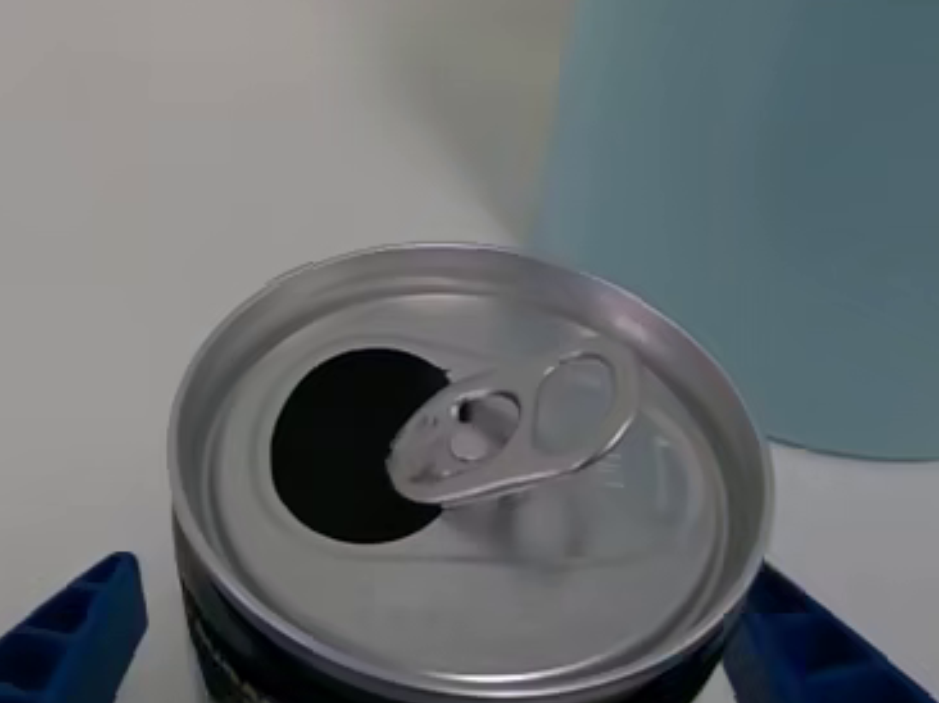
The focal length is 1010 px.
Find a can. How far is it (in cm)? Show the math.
Pixel: (442, 588)
Edges: (206, 698), (730, 627)
Span in pixels = sqrt((730 - 206)**2 + (698 - 627)**2) = 529 px
Actual span ~ 4.6 cm
Distance from the camera = focal length * actual span / span in pixels = 1010 * 4.6 / 529 = 8.8 cm
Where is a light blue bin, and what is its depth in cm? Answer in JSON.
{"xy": [809, 55], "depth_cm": 18.6}
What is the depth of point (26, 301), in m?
0.27
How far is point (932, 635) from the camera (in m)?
0.20
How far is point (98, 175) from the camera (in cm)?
31.2
